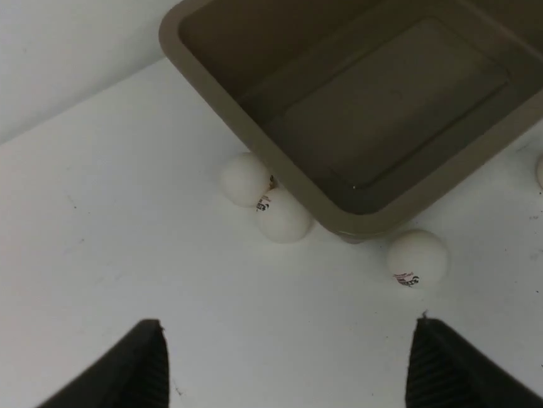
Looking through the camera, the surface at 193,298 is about 41 cm away.
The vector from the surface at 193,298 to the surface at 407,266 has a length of 15 cm.
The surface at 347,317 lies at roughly 39 cm from the camera.
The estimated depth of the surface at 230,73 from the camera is 45 cm.
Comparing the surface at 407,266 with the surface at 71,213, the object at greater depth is the surface at 71,213.
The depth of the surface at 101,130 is 49 cm.
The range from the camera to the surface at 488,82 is 48 cm.
